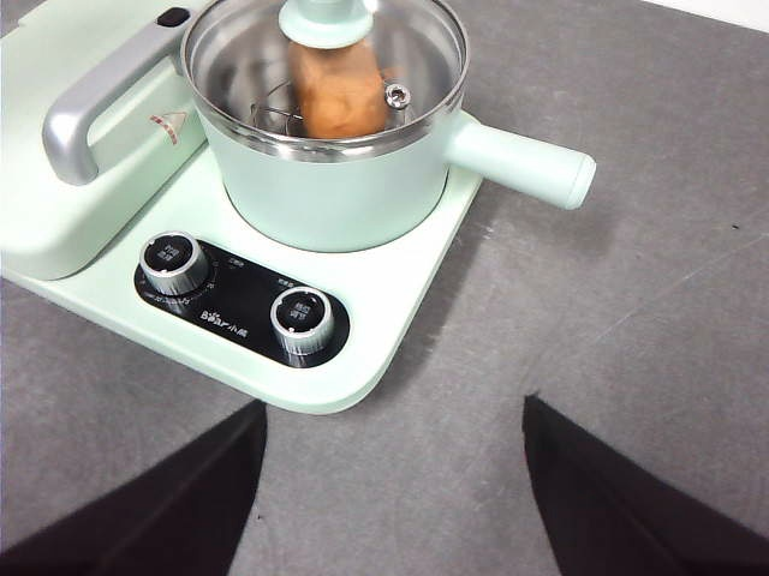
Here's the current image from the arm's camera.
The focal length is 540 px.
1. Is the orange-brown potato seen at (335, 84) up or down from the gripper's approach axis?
up
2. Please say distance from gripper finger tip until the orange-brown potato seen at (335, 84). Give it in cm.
23.0 centimeters
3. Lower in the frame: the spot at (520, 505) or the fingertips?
the spot at (520, 505)
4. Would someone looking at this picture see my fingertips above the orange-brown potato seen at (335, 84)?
no
